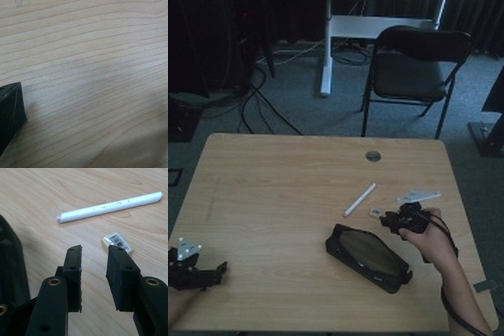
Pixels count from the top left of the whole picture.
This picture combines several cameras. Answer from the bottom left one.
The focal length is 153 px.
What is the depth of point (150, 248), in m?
0.179
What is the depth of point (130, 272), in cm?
7.4
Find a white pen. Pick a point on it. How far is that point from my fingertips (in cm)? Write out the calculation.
Where the fingertips would meet: at (91, 260), depth ≈ 11.2 cm
White pen: at (110, 206), depth ≈ 20.2 cm
Ahead = object depth - fingertip depth = 20.2 - 11.2 = 9.0 cm
Right of the fingertips ≈ 3.2 cm
Down from the fingertips ≈ -6.6 cm
Straight-line distance = √(ahead² + right² + down²) = √(9.0² + 3.2² + (-6.6)²) = 11.6 cm
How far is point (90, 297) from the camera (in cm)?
16.1
